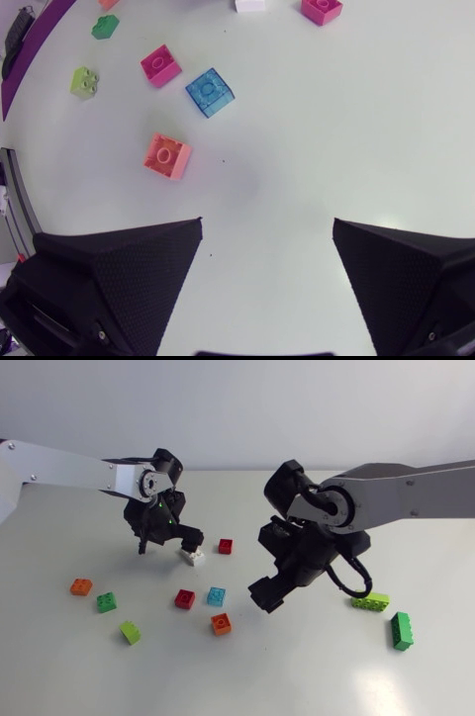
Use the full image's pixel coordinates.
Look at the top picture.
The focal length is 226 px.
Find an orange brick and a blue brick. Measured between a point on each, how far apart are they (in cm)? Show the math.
Orange brick: pixel (167, 155), depth ≈ 18.3 cm
Blue brick: pixel (211, 91), depth ≈ 18.0 cm
Offset across the image ≈ 6.7 cm
Depth offset = 18.3 - 18.0 = 0.3 cm
Total distance = sqrt(offset across the image^2 + depth offset^2) = sqrt(6.7^2 + 0.3^2) = 6.7 cm
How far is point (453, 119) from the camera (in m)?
0.187
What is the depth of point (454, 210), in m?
0.177
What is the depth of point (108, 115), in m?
0.202
